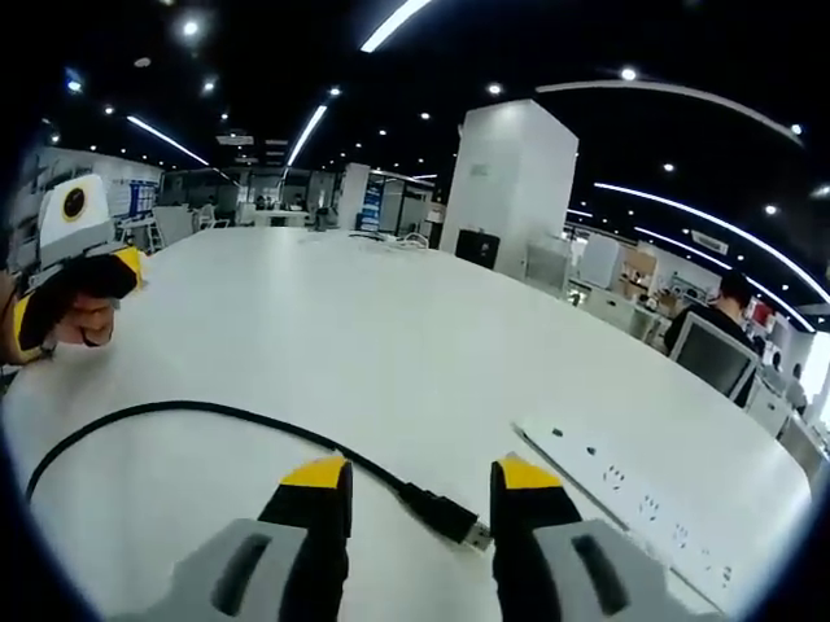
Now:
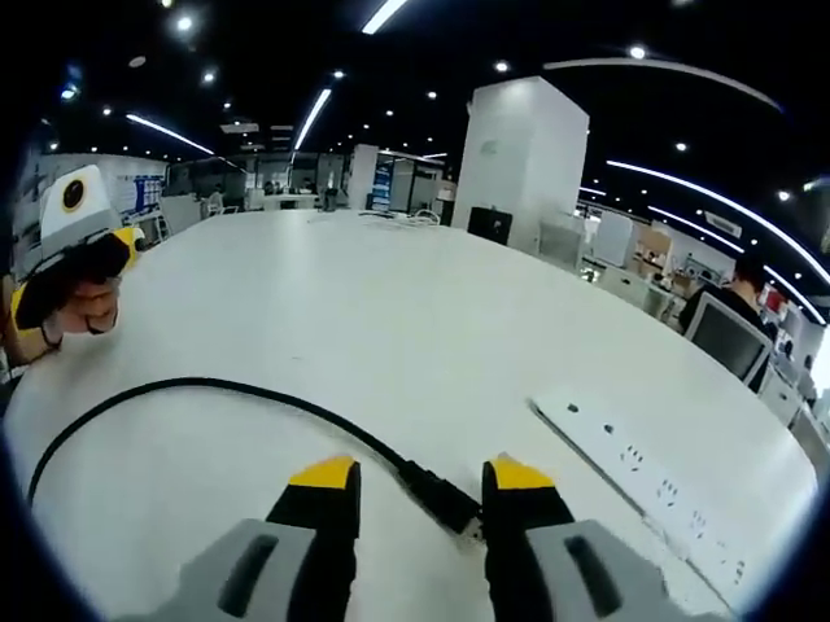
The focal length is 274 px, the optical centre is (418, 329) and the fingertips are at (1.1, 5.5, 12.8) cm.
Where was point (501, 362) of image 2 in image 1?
[488, 387]
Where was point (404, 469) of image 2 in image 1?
[403, 490]
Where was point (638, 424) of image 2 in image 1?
[622, 442]
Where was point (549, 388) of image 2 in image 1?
[534, 411]
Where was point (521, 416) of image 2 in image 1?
[508, 439]
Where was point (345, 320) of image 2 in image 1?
[338, 345]
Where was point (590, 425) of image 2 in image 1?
[573, 448]
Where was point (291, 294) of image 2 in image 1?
[285, 317]
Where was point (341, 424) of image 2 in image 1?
[336, 448]
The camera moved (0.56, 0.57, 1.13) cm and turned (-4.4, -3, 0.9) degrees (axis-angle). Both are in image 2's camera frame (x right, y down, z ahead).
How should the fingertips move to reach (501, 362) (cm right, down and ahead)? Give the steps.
Match in image 1: (488, 387)
Lens distortion: small
Corrected for the turn = (488, 387) rotated by (4.4, 3, -0.9) degrees = (503, 365)
Parallax in y = 365 - 362 = 3 px, too small to triangulate
Estimated depth: about 23.2 cm
Right of the camera: about 7.3 cm
Down from the camera: about 2.8 cm
From the fingertips = (right, down, depth) - fingertips = (7.3, 2.8, 23.2) - (1.1, 5.5, 12.8) = (6.2, -2.7, 10.4) cm
Would closing now pinch that exact spot? no
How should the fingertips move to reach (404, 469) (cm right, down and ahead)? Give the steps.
Match in image 1: (403, 490)
Lens distortion: too large to triangulate
Estimated depth: about 11.9 cm
Right of the camera: about -0.6 cm
Down from the camera: about 6.7 cm
From the fingertips = (right, down, depth) - fingertips = (-0.6, 6.7, 11.9) - (1.1, 5.5, 12.8) = (-1.7, 1.2, -0.9) cm
Would closing now pinch that exact spot? maybe
